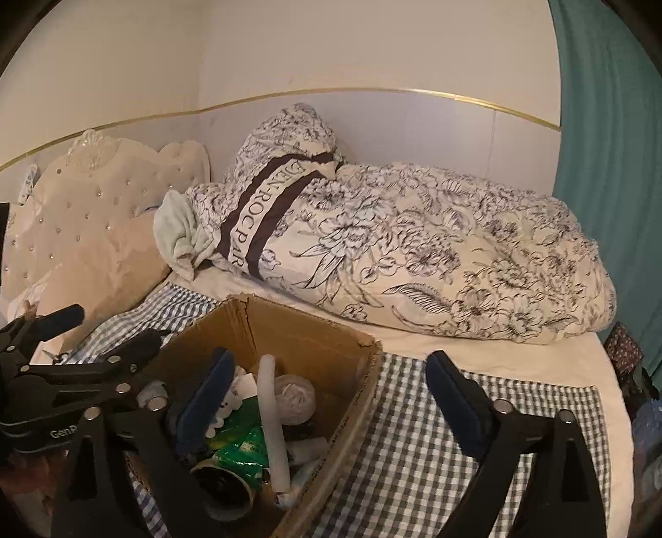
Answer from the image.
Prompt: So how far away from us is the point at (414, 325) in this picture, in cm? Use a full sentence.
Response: The depth of the point at (414, 325) is 48.0cm.

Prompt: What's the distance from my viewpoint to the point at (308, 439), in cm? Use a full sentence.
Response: The point at (308, 439) is at a depth of 28.2cm.

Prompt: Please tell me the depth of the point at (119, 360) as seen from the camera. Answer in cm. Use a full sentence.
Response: In this image, the depth of the point at (119, 360) is roughly 9.2cm.

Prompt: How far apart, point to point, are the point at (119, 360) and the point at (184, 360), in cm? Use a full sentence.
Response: The distance from the point at (119, 360) to the point at (184, 360) is 22.8cm.

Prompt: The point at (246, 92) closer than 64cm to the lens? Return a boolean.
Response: False

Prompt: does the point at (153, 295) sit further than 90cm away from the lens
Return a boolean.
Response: False

